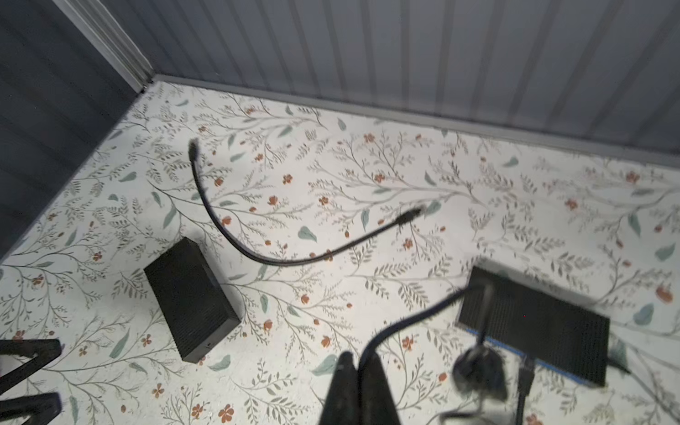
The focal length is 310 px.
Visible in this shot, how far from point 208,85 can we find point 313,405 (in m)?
0.597

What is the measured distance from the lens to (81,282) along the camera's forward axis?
1.590 ft

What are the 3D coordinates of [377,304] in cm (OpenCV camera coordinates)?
(4.7, 10.5, 38.6)

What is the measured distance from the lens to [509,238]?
1.268ft

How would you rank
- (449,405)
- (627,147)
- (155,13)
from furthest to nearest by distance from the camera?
(155,13), (627,147), (449,405)

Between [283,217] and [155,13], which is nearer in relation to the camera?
[283,217]

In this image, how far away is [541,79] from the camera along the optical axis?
1.284ft

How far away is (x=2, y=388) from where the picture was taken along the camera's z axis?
28.6cm

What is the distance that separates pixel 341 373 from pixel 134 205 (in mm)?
560

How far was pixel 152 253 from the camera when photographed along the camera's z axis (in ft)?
1.586

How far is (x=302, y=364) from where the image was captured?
375 mm

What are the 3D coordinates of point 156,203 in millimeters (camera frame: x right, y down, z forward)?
(-297, -16, 524)

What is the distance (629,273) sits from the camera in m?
0.341

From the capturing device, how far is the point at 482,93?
44.7 centimetres

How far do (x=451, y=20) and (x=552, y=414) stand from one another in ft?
1.412

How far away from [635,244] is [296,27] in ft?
1.778

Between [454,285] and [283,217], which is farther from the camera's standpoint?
[283,217]
